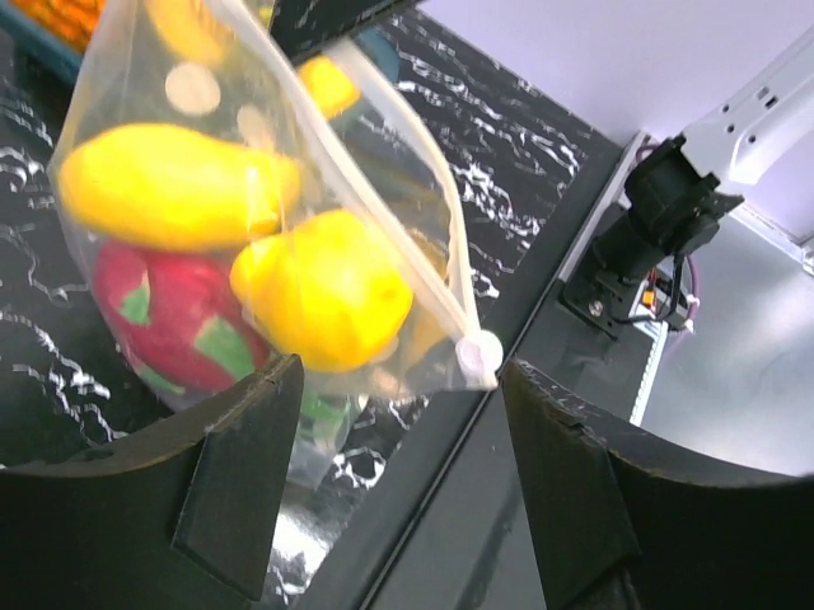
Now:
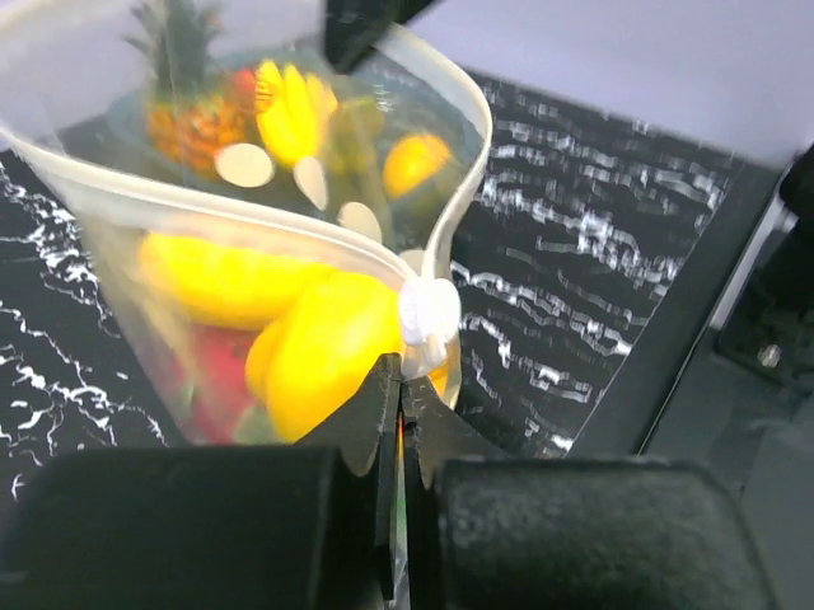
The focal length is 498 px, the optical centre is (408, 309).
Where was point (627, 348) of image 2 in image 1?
[497, 292]
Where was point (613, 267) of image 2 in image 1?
[492, 217]
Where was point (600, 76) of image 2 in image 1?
[497, 24]
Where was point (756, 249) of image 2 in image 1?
[597, 217]
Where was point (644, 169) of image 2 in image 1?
[523, 130]
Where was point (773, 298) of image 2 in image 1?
[605, 261]
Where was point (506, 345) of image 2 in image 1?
hidden
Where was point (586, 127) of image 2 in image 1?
[479, 77]
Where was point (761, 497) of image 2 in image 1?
hidden
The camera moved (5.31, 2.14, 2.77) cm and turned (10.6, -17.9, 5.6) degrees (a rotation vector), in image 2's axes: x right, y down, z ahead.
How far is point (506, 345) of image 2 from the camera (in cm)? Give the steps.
Same point in image 1: hidden, so can't triangulate
Estimated depth ~ 39.8 cm
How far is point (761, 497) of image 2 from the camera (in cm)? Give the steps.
Same point in image 1: hidden, so can't triangulate
Estimated depth ~ 31.3 cm
